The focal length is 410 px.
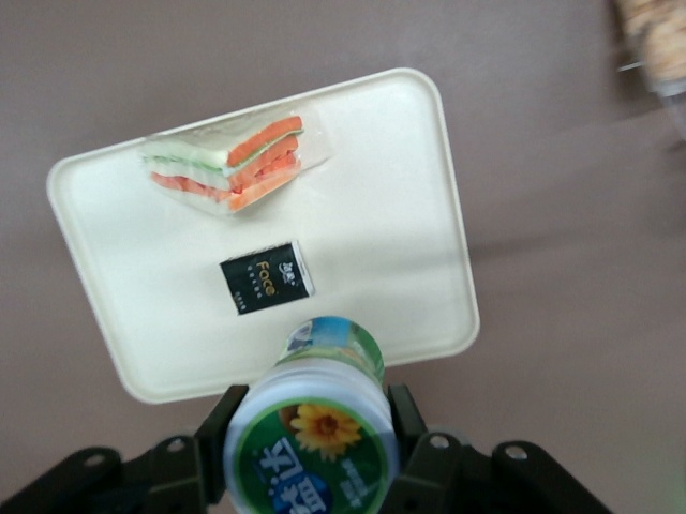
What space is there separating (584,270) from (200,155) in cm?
35.0

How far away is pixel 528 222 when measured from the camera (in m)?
0.378

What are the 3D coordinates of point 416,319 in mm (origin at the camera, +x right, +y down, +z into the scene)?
(68, 61, 408)

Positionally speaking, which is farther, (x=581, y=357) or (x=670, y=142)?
(x=581, y=357)

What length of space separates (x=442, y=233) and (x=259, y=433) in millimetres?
297

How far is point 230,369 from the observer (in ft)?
1.451

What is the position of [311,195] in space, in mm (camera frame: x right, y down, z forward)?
(-34, -58, 388)

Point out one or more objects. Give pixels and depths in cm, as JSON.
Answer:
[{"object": "tray", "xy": [407, 214], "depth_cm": 38.4}, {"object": "small black packet", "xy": [266, 278], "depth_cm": 38.1}, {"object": "green gum", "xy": [313, 428], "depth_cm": 12.3}, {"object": "wrapped sandwich", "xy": [230, 166], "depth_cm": 28.9}]

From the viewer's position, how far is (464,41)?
0.346 m

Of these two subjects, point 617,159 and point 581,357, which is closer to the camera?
point 617,159

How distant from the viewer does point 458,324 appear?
0.405 m

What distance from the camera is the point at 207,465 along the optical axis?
11.0cm

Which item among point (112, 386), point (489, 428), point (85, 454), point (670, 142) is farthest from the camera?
point (112, 386)

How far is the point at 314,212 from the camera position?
392mm

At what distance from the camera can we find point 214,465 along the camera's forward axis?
11.3 cm

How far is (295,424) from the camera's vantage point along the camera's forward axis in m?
0.123

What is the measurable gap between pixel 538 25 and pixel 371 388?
0.345 m

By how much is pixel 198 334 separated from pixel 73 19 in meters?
0.317
